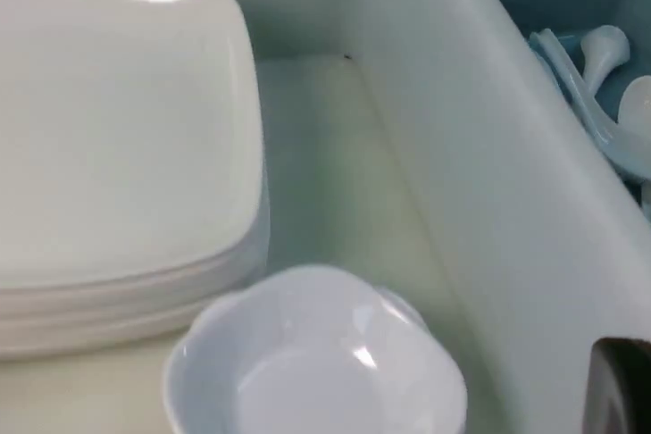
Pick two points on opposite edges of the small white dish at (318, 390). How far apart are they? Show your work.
True span ≈ 13.4 cm
Edges: (164, 380), (463, 380)
Apparent span = 463 - 164 = 299 px
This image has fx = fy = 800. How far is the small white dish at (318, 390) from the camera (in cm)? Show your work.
Depth = focal length × true span / apparent span = 800 × 13.4 / 299 = 35.9 cm
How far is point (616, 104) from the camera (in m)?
0.602
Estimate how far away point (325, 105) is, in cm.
56.4
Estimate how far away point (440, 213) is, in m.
0.478
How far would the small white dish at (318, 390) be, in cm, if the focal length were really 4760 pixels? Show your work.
Depth = focal length × true span / apparent span = 4760 × 13.4 / 299 = 213.3 cm
